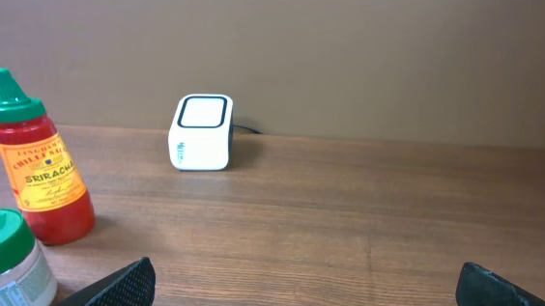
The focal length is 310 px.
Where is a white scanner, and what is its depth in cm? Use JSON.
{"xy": [200, 129], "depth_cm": 48.0}
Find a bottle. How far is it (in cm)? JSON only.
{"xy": [52, 196], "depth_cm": 31.3}
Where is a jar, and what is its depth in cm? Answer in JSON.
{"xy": [29, 284], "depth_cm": 24.2}
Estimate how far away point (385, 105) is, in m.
0.602
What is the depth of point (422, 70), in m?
0.569
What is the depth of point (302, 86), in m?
0.589
